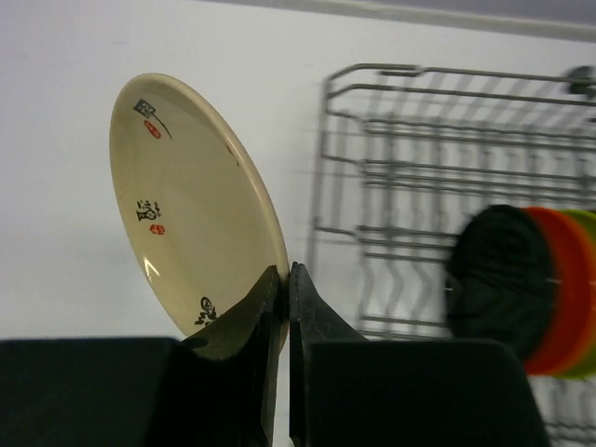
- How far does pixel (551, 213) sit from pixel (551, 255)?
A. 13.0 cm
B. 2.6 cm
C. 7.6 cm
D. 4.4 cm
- D.
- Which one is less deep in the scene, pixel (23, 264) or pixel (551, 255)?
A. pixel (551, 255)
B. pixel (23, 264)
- A.
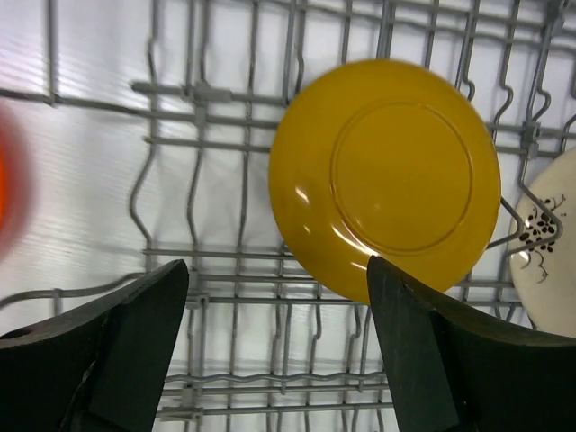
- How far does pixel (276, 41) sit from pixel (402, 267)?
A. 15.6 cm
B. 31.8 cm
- A.
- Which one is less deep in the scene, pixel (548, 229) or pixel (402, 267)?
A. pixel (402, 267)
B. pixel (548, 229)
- A.
